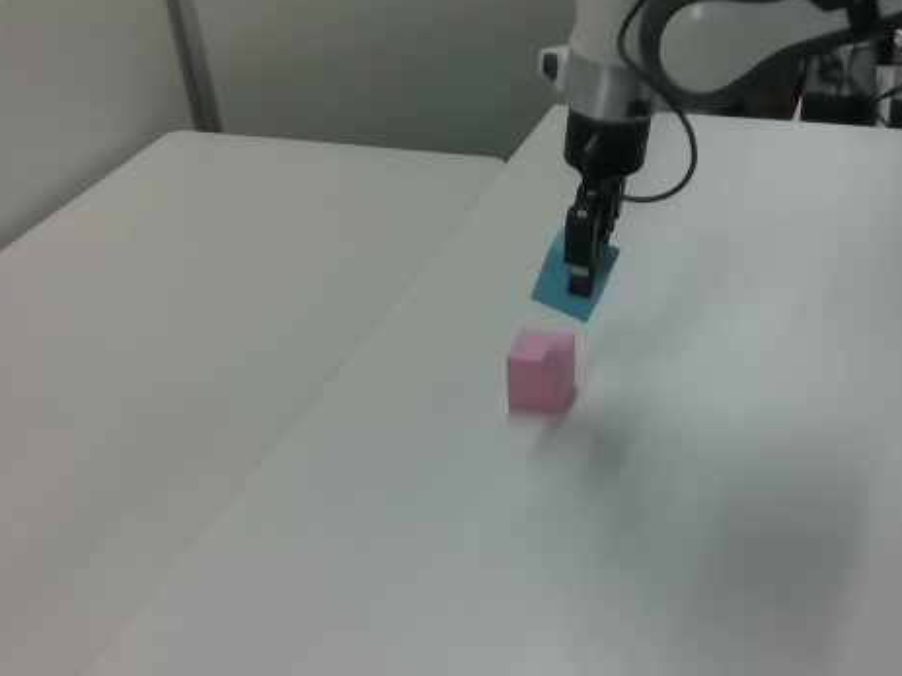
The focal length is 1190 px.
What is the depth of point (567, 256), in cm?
109.6
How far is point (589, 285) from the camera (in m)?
1.14
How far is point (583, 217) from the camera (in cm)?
105.9
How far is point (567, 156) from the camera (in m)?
1.08
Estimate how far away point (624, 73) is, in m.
1.00
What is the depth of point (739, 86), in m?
0.90
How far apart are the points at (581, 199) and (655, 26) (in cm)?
21.2
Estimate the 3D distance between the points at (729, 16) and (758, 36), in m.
0.03
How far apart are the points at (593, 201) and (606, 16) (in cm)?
16.5
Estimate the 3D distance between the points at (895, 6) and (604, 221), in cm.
33.1
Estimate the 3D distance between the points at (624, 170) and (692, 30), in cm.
20.2
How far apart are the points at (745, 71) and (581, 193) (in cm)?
22.6
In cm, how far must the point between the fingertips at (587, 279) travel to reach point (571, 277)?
3.7
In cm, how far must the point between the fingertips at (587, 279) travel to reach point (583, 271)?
5.0
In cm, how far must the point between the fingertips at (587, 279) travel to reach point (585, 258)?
8.1
